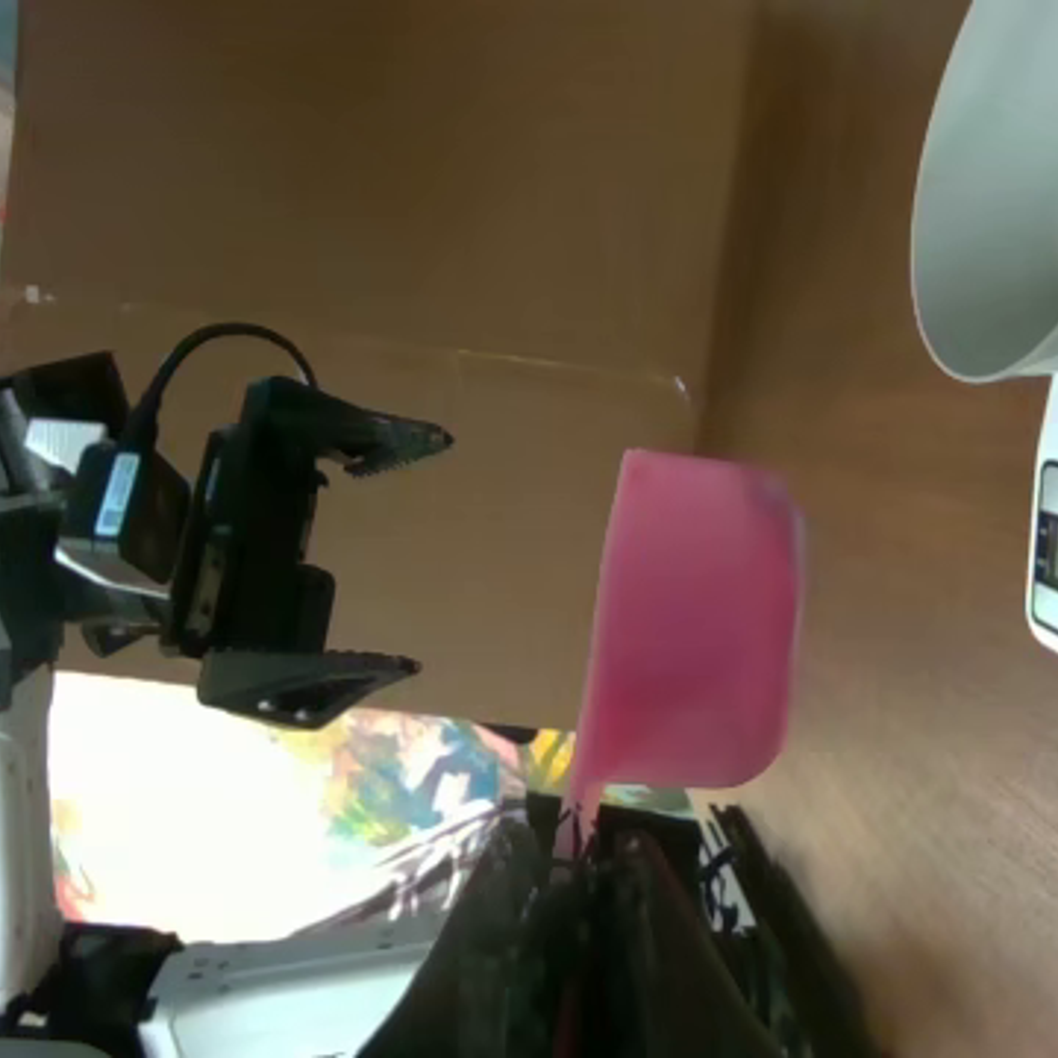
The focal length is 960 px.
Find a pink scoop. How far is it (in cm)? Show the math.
Location: (700, 562)
Edges: (673, 785), (719, 462)
Span in the image = √((719 − 673)² + (785 − 462)²) = 326 px
Real span ≈ 3.8 cm
Distance from the camera = focal length × real span ÷ span in the image = 960 × 3.8 ÷ 326 = 11.2 cm
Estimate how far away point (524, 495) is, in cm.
103.0
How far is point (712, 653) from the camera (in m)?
0.11
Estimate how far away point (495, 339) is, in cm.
100.6
